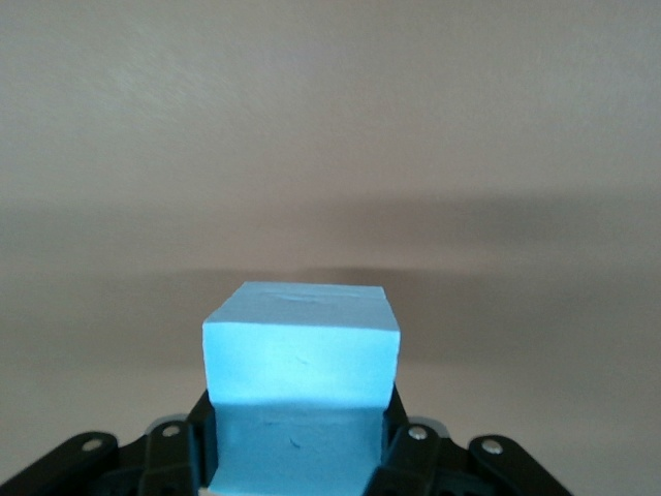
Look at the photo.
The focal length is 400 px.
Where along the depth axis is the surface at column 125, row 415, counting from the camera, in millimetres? 284
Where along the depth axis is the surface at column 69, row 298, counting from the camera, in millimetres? 263
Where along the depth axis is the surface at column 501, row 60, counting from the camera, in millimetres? 220
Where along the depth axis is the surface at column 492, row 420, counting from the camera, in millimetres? 275
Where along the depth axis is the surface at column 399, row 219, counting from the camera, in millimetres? 243
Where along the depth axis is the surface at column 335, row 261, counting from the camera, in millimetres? 251
